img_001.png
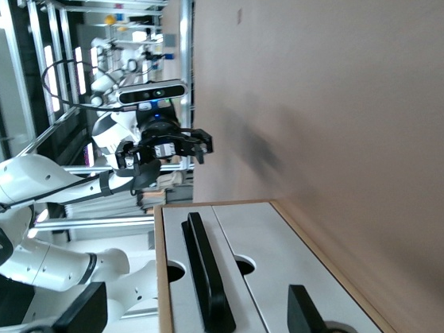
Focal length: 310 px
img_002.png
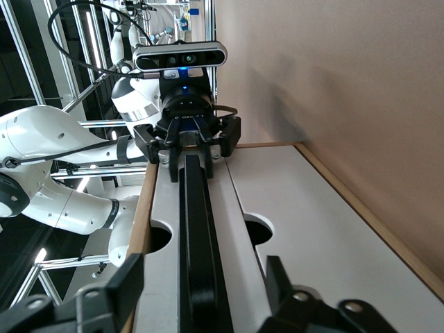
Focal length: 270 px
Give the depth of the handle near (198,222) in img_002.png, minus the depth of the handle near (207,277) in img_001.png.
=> -10.5 centimetres.
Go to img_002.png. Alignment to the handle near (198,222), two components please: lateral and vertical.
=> Left 0.6 centimetres, up 2.3 centimetres.
